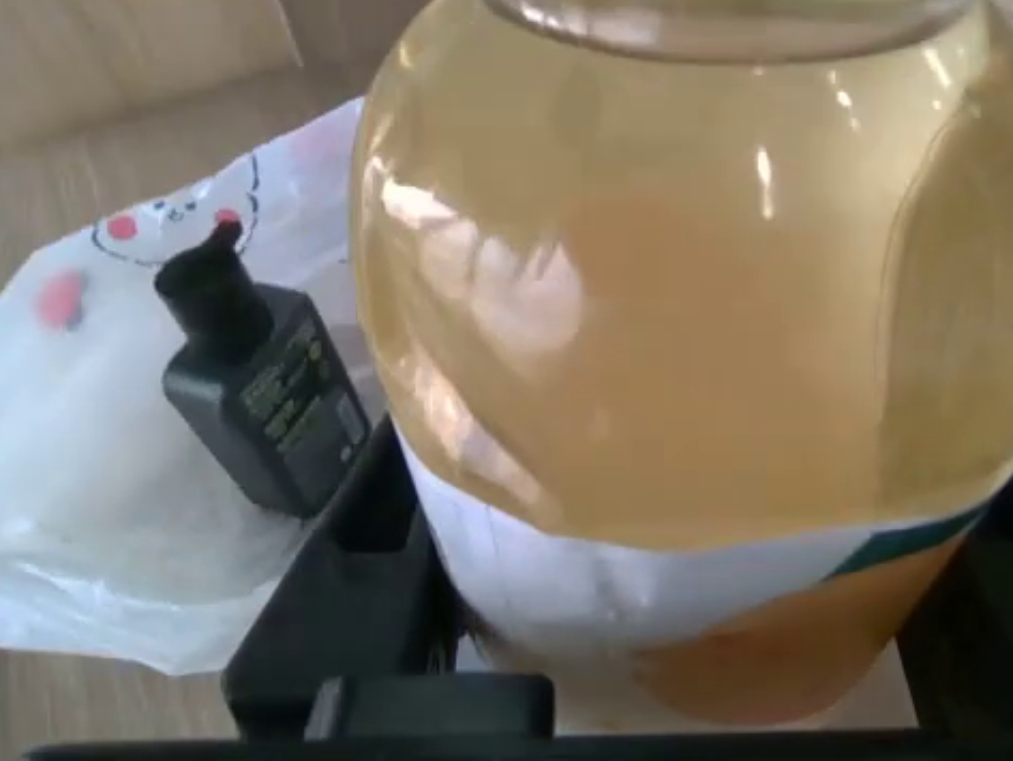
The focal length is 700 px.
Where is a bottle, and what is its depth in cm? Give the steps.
Pixel: (260, 393)
Opposite edges: (193, 427), (321, 323)
Apparent size = sqrt((321 - 193)^2 + (427 - 323)^2) = 165 px
Real size ≈ 6.9 cm
Distance from the camera = focal length * real size / apparent size = 700 * 6.9 / 165 = 29.3 cm
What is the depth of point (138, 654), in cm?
29.1
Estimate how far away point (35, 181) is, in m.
0.56
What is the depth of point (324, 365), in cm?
31.9
